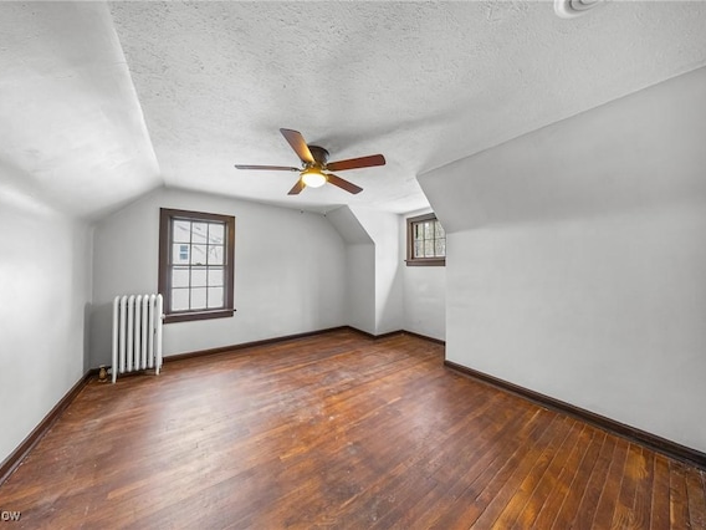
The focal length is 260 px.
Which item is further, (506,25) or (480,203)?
(480,203)

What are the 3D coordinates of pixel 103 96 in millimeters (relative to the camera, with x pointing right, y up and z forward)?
(-1398, 946, 1423)

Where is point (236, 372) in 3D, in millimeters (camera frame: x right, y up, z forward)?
(-1415, -1300, 3112)

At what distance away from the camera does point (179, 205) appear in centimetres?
347

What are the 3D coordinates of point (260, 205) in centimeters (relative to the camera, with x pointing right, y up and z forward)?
(-151, 96, 416)

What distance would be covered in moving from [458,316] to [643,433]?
167 centimetres

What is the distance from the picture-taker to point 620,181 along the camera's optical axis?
1.95 m

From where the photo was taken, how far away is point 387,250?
15.8ft

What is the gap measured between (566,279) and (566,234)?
407 millimetres

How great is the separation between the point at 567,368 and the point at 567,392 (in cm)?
21

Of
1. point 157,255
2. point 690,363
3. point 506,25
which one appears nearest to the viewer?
point 506,25

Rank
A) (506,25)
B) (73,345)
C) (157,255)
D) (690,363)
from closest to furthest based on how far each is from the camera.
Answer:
(506,25) < (690,363) < (73,345) < (157,255)

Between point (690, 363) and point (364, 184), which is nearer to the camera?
point (690, 363)

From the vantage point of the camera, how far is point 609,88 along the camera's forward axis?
151 centimetres

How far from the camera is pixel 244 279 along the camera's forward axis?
4032mm

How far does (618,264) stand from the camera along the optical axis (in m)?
2.11

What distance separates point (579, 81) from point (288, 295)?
418 centimetres

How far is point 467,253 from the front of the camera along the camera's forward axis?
3.17 metres

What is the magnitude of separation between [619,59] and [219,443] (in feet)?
10.9

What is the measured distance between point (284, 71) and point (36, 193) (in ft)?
6.57

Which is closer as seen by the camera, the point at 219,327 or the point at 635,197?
the point at 635,197

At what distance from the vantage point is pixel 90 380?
2813 millimetres

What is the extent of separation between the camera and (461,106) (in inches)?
66.4
